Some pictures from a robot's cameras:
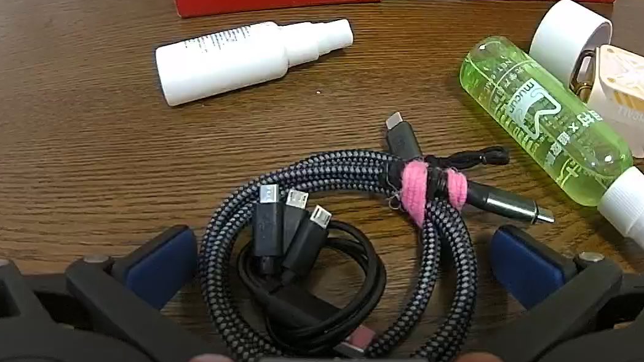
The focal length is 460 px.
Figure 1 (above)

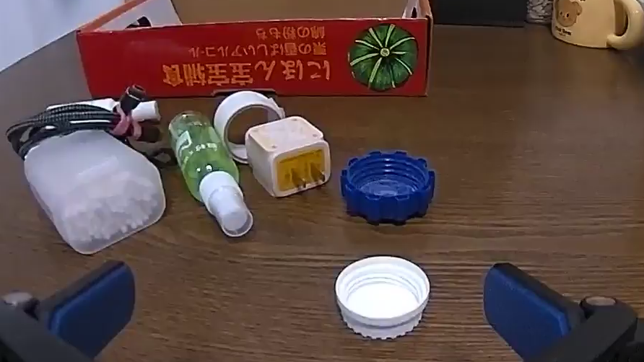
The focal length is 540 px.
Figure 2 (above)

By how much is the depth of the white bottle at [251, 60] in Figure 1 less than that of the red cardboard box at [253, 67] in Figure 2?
25.9 centimetres

